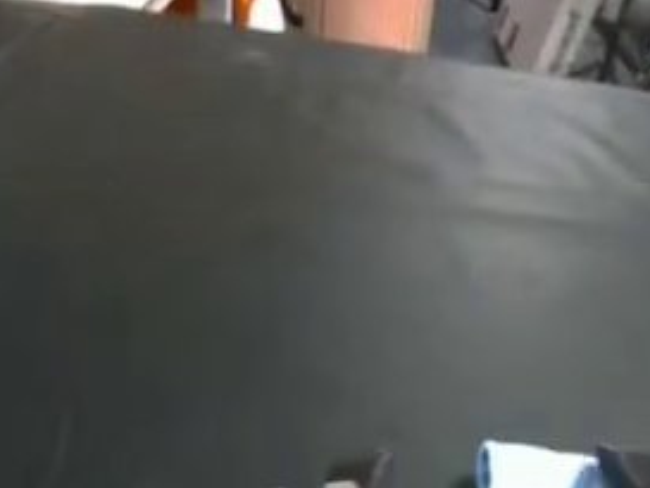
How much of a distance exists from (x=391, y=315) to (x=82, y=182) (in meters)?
0.15

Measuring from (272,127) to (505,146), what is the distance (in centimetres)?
12.5

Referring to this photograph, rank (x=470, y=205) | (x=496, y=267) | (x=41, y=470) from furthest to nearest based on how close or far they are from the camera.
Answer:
(x=470, y=205), (x=496, y=267), (x=41, y=470)

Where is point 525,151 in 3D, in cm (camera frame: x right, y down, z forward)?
(11.0, -5.1, 42.1)

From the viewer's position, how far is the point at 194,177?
37.0 cm

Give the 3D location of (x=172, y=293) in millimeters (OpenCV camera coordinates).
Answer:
(-54, 19, 301)

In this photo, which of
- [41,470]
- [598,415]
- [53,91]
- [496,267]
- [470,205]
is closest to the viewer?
[41,470]

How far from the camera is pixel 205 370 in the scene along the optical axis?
0.27 m

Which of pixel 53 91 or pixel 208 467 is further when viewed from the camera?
pixel 53 91

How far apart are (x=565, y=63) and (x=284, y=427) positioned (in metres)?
2.42

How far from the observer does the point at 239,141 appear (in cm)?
40.1

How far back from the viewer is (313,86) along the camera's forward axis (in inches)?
18.24

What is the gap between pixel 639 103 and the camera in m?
0.49

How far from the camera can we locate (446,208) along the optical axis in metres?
0.36

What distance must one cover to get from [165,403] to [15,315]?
67 millimetres

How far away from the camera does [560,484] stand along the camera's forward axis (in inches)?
8.51

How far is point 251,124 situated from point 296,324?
15.8 centimetres

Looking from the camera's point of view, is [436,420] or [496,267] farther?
[496,267]

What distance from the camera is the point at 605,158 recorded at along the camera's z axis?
1.384 feet

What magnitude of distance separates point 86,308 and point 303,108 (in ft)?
0.62

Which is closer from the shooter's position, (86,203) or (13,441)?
(13,441)

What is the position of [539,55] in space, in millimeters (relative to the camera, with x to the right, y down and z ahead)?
(700, -615, 2503)

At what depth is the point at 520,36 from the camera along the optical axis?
276.7cm
